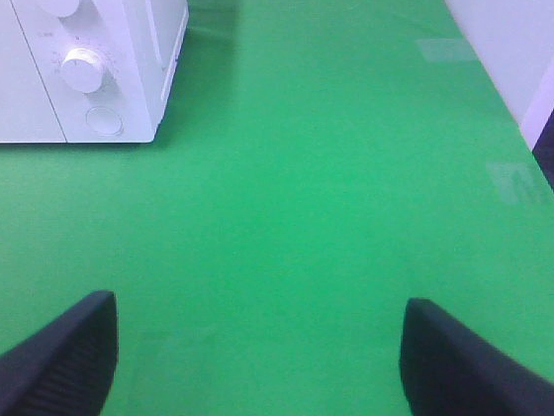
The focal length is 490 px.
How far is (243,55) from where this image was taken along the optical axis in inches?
25.82

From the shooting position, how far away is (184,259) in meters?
0.438

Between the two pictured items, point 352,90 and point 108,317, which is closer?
point 108,317

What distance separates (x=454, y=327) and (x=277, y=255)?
33.9 centimetres

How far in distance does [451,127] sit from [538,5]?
0.145 meters

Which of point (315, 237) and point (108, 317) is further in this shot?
point (315, 237)

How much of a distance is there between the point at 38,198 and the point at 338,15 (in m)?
0.488

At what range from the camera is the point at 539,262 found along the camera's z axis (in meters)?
0.438

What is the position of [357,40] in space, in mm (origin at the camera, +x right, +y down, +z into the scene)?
(110, -230, 681)

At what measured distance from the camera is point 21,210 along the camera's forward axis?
47.5 cm

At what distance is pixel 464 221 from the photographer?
1.537 feet

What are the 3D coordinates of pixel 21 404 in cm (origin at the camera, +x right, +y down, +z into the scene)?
(-3.6, 2.8, 7.1)

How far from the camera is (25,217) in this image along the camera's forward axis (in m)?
0.470

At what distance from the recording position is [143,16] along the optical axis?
0.467 metres

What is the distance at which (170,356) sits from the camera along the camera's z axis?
0.380 metres

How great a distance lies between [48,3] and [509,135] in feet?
1.544

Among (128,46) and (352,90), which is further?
(352,90)
